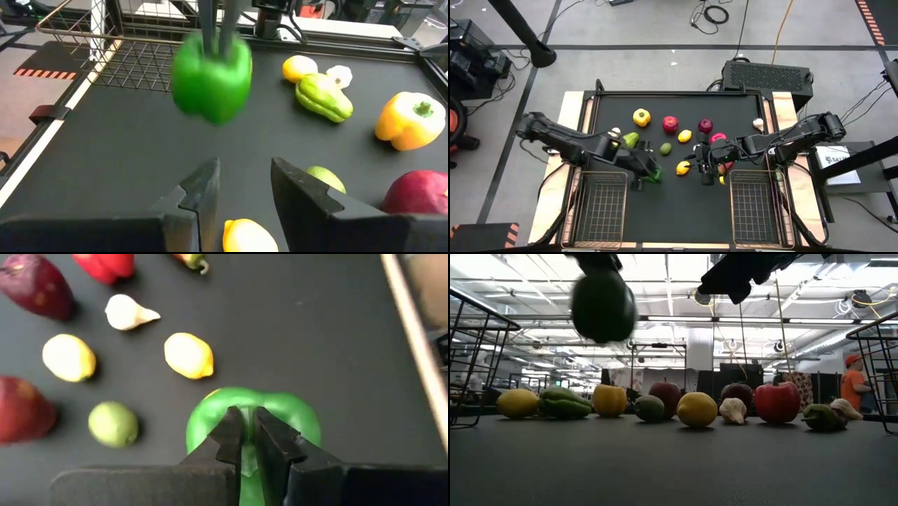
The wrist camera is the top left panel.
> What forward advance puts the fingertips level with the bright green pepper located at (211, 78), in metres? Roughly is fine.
Still 0.09 m.
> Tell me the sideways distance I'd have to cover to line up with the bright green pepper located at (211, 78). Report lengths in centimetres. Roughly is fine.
My estimate is 2 cm to the left.
